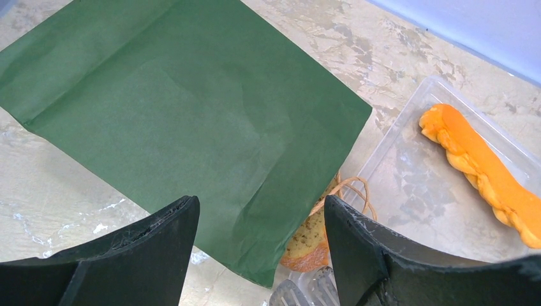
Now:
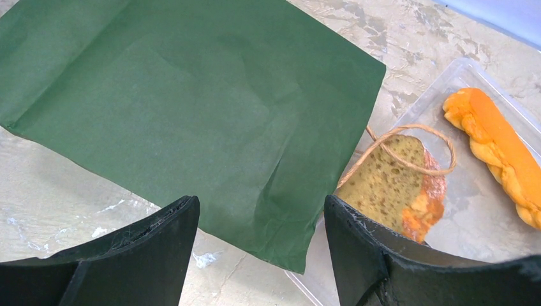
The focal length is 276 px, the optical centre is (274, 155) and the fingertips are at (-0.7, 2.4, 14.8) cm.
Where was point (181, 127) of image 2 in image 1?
[180, 139]
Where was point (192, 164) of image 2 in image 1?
[183, 177]
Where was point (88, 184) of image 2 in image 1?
[91, 183]
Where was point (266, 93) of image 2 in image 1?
[259, 121]
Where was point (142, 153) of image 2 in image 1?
[139, 162]
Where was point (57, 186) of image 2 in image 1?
[61, 184]
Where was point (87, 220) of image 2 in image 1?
[89, 217]
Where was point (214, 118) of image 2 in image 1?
[210, 136]
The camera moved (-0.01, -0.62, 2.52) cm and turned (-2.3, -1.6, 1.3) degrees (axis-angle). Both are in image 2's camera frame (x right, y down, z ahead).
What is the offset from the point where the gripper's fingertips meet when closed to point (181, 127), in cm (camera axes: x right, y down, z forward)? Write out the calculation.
Match in image 1: (180, 139)
Lens distortion: small
Without the rotation = (180, 139) rotated by (2.3, 1.6, -1.3) degrees = (188, 130)
Disparity in x = 188 - 181 = 7 px, too small to triangulate
Depth by eye ≈ 19.5 cm
Right of the camera = (x - centre x) · depth / focal length = (181 - 274) · 19.5 / 276 = -6.6 cm
Down from the camera = (y - centre y) · depth / focal length = (127 - 155) · 19.5 / 276 = -2.0 cm
From the fingertips = (right, down, depth) - fingertips = (-6.6, -2.0, 19.5) - (-0.7, 2.4, 14.8) = (-5.9, -4.4, 4.7) cm
Between the fingers? no
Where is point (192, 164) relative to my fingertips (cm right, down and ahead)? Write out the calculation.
Match in image 1: (183, 177)
Lens distortion: small
Without the rotation = (183, 177) rotated by (2.3, 1.6, -1.3) degrees = (192, 168)
Disparity in y = 168 - 164 = 4 px, too small to triangulate
Depth by eye ≈ 19.0 cm
Right of the camera = (x - centre x) · depth / focal length = (192 - 274) · 19.0 / 276 = -5.6 cm
Down from the camera = (y - centre y) · depth / focal length = (164 - 155) · 19.0 / 276 = 0.6 cm
From the fingertips = (right, down, depth) - fingertips = (-5.6, 0.6, 19.0) - (-0.7, 2.4, 14.8) = (-4.9, -1.8, 4.2) cm
Between the fingers? no
